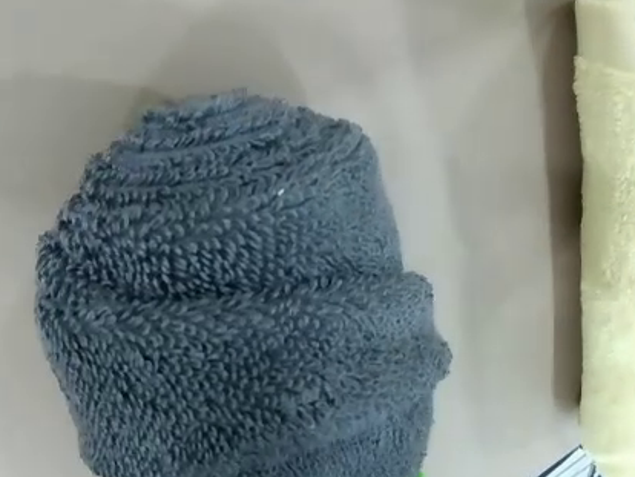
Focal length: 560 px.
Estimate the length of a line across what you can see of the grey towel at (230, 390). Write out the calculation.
True size ≈ 6.8 cm
Edge pixels: (80, 443), (433, 319)
Apparent size = √((433 - 80)² + (443 - 319)²) = 374 px
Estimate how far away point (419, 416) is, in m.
0.102
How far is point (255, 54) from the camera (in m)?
0.124
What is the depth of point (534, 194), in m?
0.176
